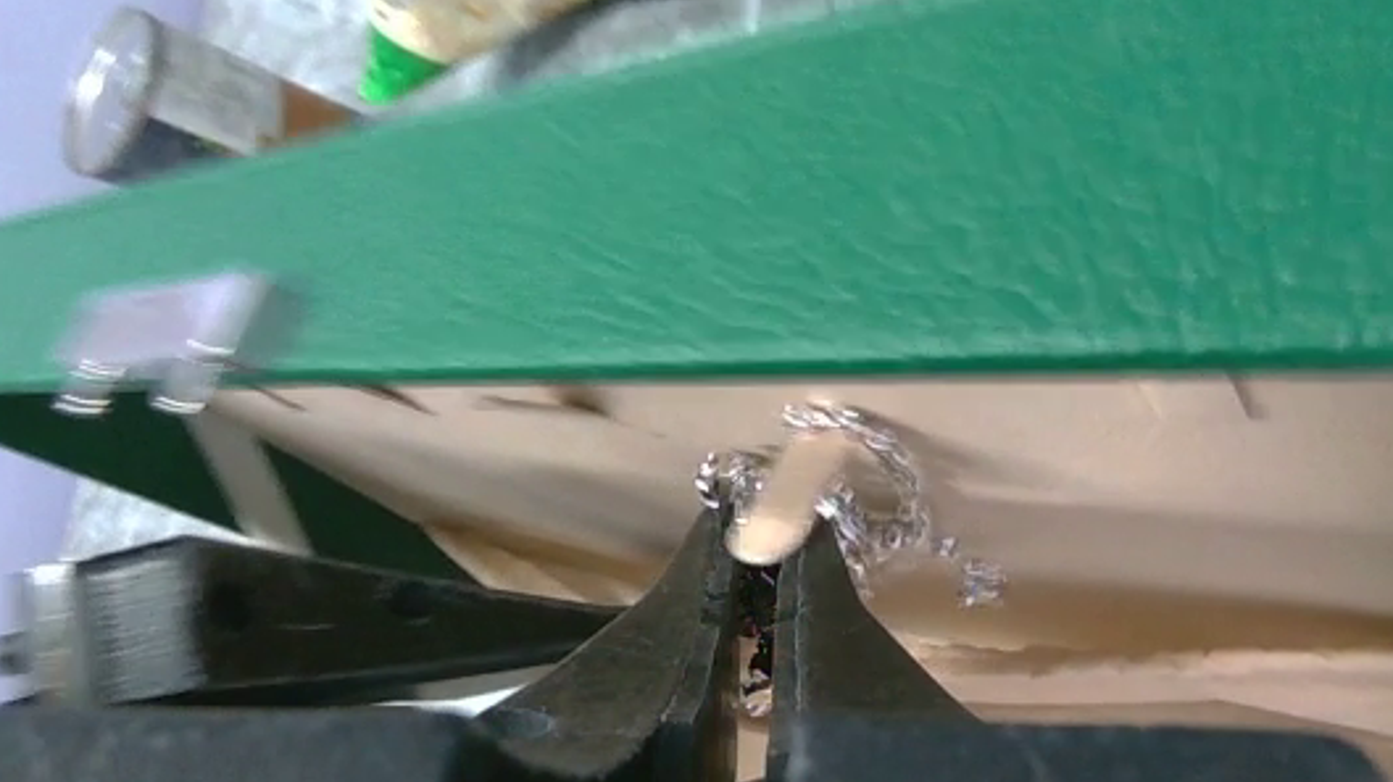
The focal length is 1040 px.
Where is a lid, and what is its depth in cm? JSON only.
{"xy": [106, 109], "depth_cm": 43.3}
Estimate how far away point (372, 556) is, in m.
0.234
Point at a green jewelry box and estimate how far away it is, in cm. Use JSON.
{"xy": [1270, 146], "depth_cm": 5.2}
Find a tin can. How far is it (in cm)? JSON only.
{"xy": [164, 101], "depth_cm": 42.0}
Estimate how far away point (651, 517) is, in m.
0.183
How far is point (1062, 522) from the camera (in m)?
0.131
